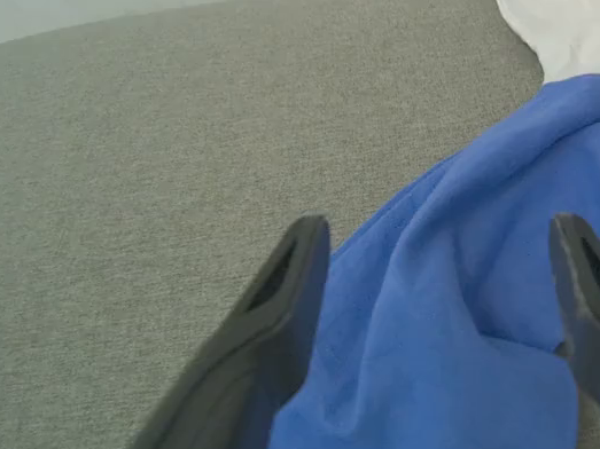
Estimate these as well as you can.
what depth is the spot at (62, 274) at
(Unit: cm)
27.3 cm.
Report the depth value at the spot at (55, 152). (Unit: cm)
33.8 cm.
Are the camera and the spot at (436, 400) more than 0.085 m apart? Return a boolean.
True
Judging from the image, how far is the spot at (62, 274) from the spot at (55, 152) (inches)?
3.6 in.
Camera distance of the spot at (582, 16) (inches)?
10.3 in.
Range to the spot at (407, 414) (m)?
0.171 m.
